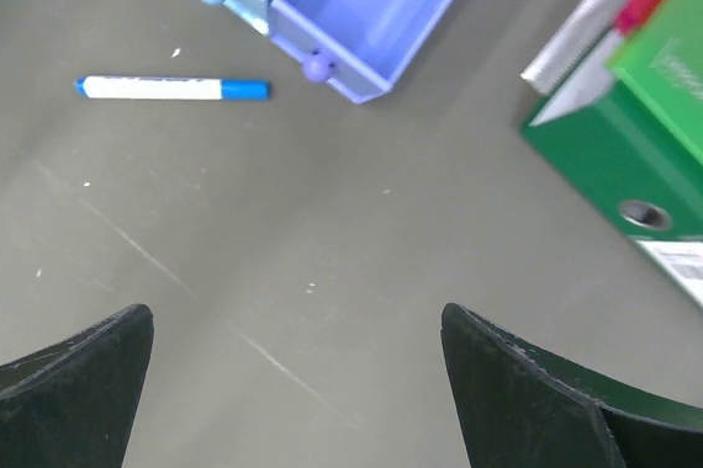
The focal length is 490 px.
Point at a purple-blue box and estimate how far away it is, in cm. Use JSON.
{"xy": [353, 11], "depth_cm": 31.4}
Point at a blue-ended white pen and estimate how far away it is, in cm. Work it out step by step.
Pixel: (99, 88)
Endpoints: (75, 87), (268, 89)
Size in the image = sqrt((268 - 75)^2 + (89 - 87)^2) = 193 px
True size ≈ 12.4 cm
Distance = focal length * true size / size in the image = 490 * 12.4 / 193 = 31.5 cm
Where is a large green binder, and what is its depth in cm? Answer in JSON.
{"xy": [592, 128], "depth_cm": 27.2}
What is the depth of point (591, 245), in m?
0.35
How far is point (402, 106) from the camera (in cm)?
32.8
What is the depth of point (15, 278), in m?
0.34
